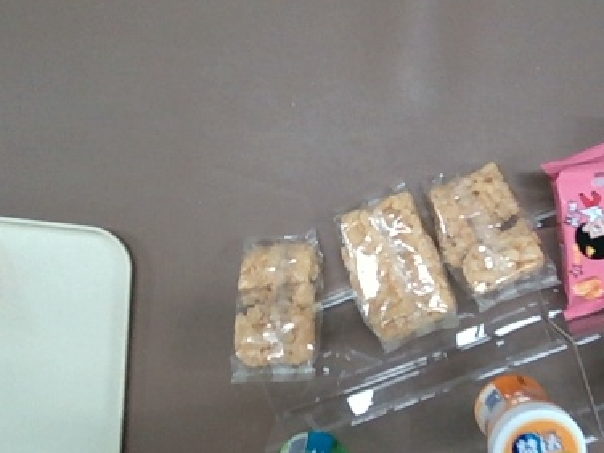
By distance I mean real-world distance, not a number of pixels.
distance between point (326,36) and point (138,93) ... 0.159 metres.
point (277,383) distance from viewpoint ... 0.518 metres.
point (376,257) observed depth ... 0.477 metres.
line length point (317,0) to point (119,21) ... 0.160 metres.
estimated depth of point (106,399) ... 0.539 metres.
point (138,93) distance from viewpoint ... 0.533 metres.
